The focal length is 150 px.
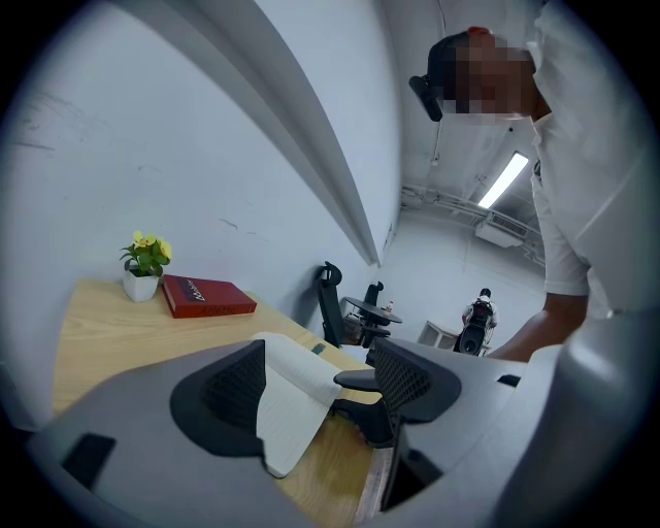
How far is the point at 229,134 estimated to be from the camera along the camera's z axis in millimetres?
342

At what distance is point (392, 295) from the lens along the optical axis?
10.223 ft

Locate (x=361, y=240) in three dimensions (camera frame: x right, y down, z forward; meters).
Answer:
(0.412, -0.282, 1.855)

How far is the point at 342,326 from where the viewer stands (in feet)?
3.922

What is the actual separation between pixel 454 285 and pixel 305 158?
11.713 ft

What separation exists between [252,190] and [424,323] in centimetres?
354.2

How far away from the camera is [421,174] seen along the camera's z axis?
2.239 m

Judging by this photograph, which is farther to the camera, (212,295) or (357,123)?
(357,123)

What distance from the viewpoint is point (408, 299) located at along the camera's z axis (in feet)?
9.801

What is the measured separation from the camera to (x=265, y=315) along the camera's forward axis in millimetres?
496

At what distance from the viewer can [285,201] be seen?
2.131ft

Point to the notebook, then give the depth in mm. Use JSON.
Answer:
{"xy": [294, 397], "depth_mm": 207}

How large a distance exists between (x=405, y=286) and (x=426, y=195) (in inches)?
73.80

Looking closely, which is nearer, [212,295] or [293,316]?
[212,295]

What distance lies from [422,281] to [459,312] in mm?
1062

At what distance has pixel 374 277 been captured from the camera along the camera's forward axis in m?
3.304

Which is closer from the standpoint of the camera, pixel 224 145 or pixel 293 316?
pixel 224 145

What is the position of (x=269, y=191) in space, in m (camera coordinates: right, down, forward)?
(-0.227, -0.285, 0.559)
